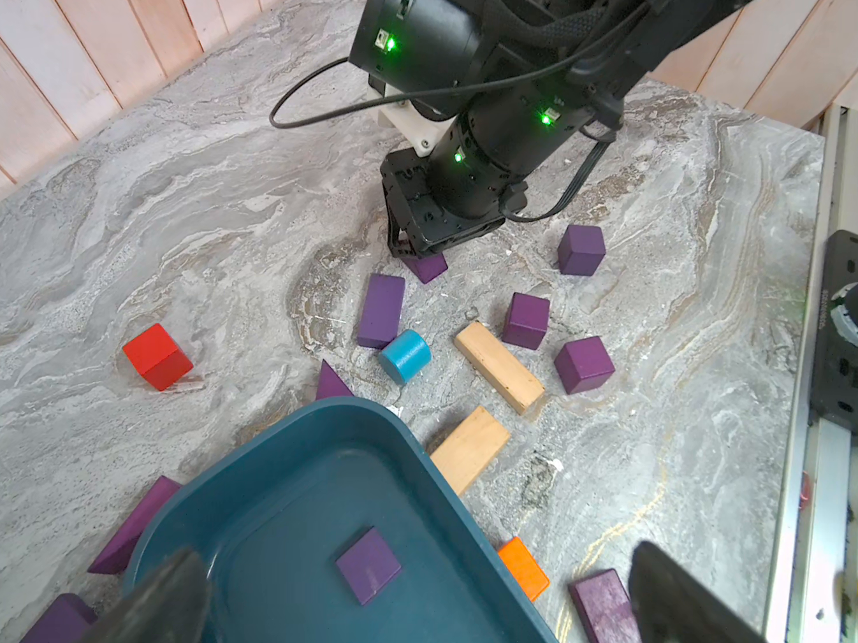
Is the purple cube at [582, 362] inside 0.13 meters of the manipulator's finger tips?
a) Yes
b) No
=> b
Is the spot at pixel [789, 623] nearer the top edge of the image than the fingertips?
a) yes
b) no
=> b
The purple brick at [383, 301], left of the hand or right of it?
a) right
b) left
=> b
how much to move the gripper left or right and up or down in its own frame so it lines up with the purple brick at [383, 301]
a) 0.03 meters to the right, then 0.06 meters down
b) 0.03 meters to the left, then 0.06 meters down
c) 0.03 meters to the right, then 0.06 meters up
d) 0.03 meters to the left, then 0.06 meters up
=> b
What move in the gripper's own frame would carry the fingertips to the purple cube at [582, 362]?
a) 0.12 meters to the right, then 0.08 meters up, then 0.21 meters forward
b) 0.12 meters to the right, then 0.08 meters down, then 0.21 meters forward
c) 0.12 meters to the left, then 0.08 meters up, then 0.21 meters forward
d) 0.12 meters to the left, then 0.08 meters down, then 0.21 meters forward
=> b
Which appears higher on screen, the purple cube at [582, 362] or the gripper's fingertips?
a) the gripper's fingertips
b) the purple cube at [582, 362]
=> b
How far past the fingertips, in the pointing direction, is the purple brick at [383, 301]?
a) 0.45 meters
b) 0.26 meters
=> b
